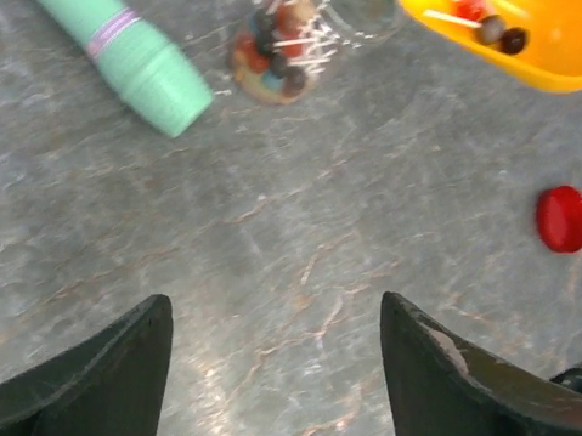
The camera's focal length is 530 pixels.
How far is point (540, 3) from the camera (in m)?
0.263
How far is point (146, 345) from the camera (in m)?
0.119
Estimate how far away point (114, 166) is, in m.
0.317
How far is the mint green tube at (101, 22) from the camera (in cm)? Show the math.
Real size ≈ 3.4 cm
Edge pixels: (79, 45), (122, 2)
Size in pixels = √((122 − 79)² + (45 − 2)²) = 61 px
Depth = focal length × real size / size in pixels = 530 × 3.4 / 61 = 29.5 cm
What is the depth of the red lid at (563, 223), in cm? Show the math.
Real size ≈ 6.2 cm
Edge pixels: (563, 186), (563, 253)
Size in pixels = 253 − 186 = 67 px
Depth = focal length × real size / size in pixels = 530 × 6.2 / 67 = 49.0 cm
